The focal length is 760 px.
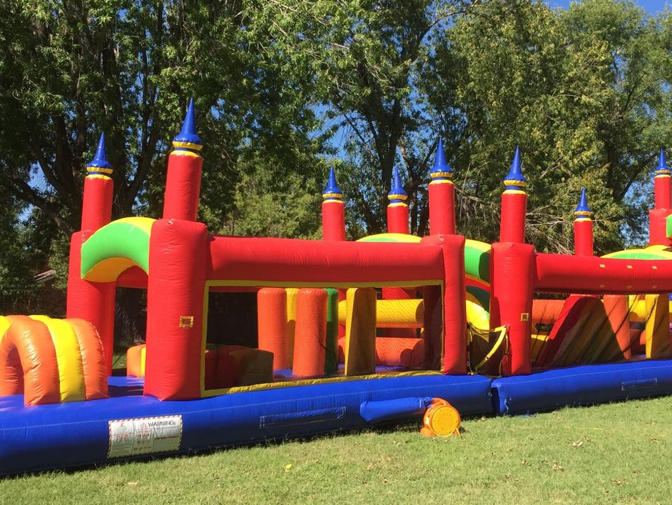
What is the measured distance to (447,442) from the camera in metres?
7.59

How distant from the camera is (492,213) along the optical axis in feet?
69.4

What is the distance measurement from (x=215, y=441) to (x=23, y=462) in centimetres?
163

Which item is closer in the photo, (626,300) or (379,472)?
(379,472)

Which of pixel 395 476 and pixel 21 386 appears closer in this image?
pixel 395 476

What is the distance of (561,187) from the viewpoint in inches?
814

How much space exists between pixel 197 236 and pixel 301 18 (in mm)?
7083

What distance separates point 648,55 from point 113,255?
2446 cm

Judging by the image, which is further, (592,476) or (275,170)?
(275,170)

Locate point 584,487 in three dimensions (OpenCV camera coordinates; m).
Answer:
(1.93, 1.82, 5.77)

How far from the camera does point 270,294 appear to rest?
400 inches

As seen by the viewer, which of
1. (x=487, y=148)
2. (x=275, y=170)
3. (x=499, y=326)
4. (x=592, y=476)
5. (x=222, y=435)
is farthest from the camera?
(x=487, y=148)

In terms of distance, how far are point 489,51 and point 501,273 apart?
13.0 m

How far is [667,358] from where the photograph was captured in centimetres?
1152

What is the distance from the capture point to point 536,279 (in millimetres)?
9583

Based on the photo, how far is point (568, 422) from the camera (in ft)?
28.2

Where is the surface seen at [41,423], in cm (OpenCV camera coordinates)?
(-239, 140, 647)

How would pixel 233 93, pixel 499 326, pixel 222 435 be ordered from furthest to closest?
pixel 233 93
pixel 499 326
pixel 222 435

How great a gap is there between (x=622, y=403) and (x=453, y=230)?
134 inches

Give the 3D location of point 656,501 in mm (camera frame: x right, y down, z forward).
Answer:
(2330, 1813, 5367)

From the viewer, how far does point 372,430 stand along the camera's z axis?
8.24m

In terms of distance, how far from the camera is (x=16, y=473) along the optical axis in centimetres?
647

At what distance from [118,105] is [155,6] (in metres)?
1.87
